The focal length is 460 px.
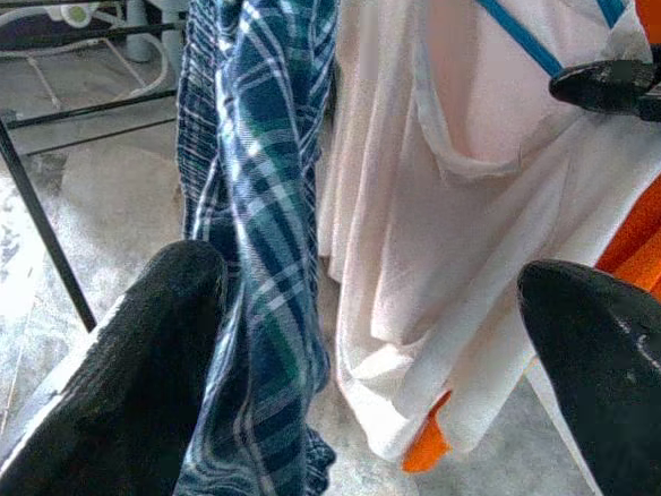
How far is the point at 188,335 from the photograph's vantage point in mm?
78

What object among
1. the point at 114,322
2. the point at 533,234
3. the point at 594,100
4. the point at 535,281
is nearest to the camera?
the point at 114,322

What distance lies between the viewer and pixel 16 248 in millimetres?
947

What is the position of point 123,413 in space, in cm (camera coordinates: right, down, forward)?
(-2.6, 2.1, 6.0)

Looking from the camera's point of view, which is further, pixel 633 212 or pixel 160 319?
pixel 633 212

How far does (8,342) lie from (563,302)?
0.956 m

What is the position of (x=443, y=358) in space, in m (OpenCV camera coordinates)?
(0.100, 0.098, 0.405)

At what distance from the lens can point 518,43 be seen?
0.313m

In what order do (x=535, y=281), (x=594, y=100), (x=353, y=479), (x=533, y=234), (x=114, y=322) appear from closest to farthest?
(x=114, y=322), (x=535, y=281), (x=594, y=100), (x=533, y=234), (x=353, y=479)

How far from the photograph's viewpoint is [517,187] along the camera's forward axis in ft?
1.101

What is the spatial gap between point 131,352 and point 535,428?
0.934 m

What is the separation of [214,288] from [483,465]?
0.827 m

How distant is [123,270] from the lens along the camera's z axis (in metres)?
0.947

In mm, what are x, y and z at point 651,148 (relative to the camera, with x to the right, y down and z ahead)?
(186, -57, 256)

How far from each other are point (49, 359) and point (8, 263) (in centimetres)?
25.2

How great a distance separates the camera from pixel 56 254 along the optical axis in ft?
2.282

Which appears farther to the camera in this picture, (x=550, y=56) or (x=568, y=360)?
(x=550, y=56)

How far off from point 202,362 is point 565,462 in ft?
3.006

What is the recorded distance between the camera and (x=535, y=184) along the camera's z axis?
0.324 metres

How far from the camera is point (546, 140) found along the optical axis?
1.042 feet

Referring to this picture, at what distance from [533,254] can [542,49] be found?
14.2cm

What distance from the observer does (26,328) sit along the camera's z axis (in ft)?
2.736

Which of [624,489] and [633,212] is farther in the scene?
[633,212]
